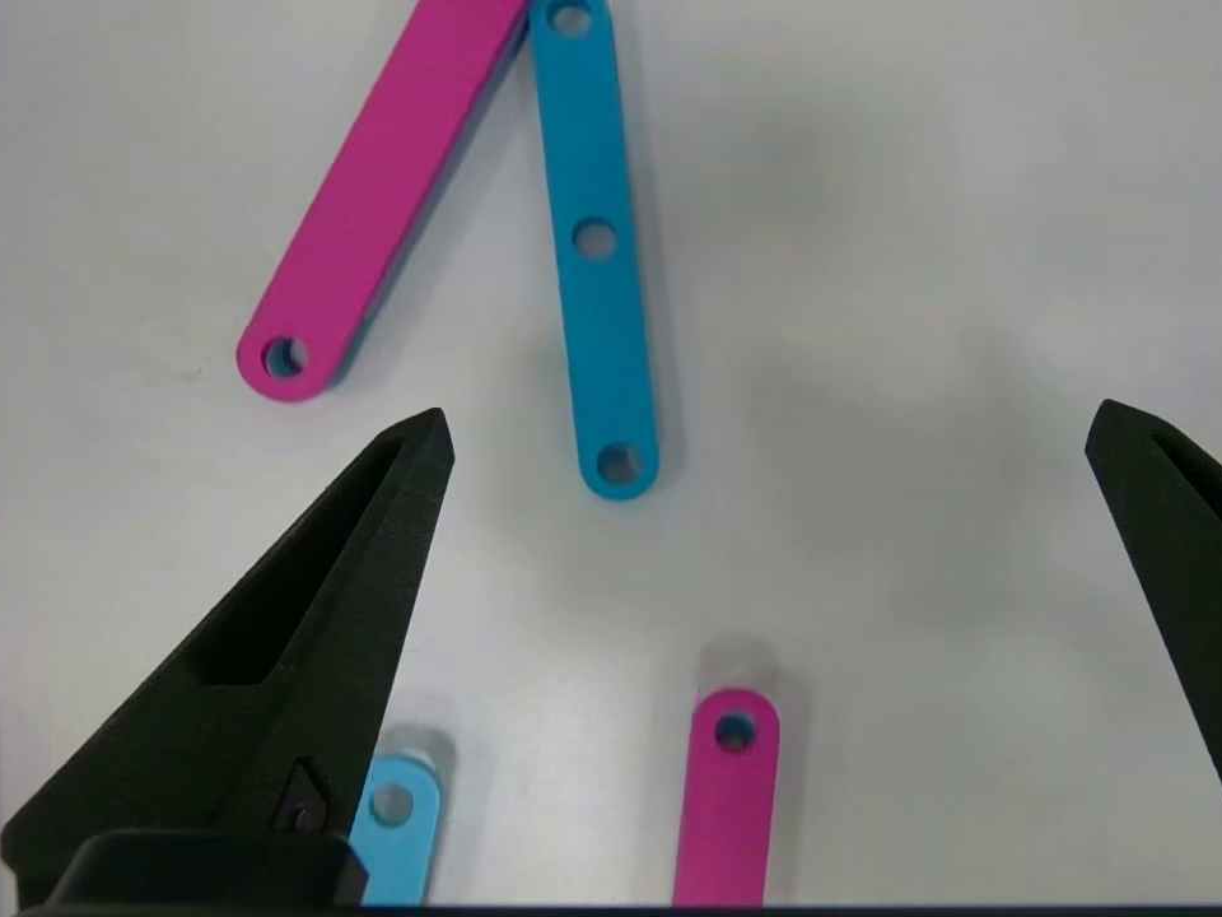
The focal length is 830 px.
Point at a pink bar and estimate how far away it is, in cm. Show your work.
Position in the image: (409, 170)
Edges: (333, 165), (417, 209)
Apparent span = sqrt((417 - 333)^2 + (209 - 165)^2) = 95 px
Physical span: about 2.0 cm
Distance from the camera = focal length * physical span / apparent span = 830 * 2.0 / 95 = 17.5 cm
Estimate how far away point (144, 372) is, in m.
0.18
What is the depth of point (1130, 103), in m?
0.20
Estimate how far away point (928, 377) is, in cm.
19.8
